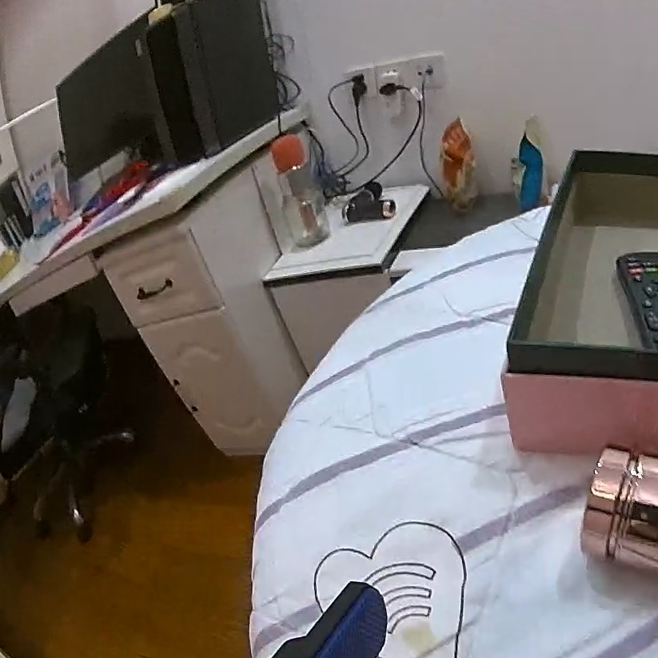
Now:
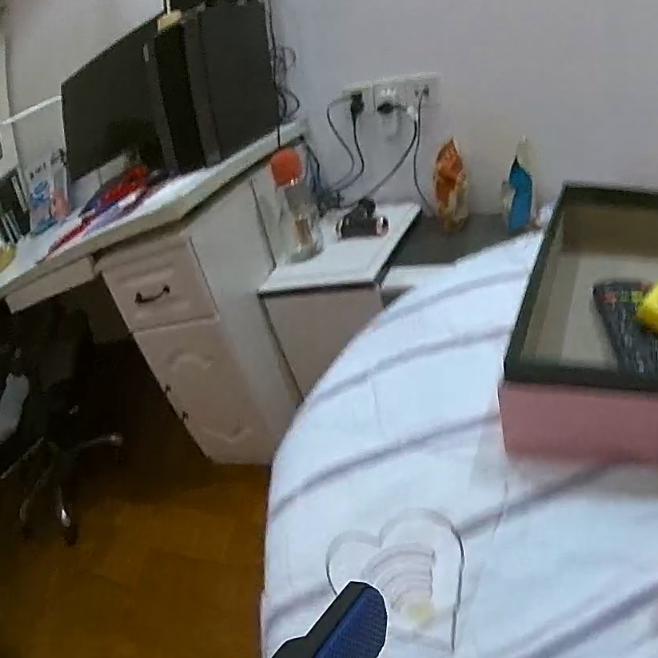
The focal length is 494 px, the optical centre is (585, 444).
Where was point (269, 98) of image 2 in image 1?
[268, 86]
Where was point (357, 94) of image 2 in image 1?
[359, 77]
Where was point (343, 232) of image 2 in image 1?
[349, 216]
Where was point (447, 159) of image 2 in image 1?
[453, 138]
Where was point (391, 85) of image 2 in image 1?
[393, 66]
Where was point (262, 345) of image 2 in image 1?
[270, 335]
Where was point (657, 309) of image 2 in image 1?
out of view
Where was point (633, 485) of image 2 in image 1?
out of view
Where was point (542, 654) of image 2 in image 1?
out of view
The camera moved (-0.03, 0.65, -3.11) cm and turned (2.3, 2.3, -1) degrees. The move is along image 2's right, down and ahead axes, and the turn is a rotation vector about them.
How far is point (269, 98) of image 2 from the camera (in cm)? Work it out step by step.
Same point in image 1: (268, 86)
Lens distortion: too large to triangulate
Depth ≈ 75.9 cm
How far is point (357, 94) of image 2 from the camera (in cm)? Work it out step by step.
Same point in image 1: (359, 77)
Lens distortion: too large to triangulate
Depth ≈ 87.9 cm
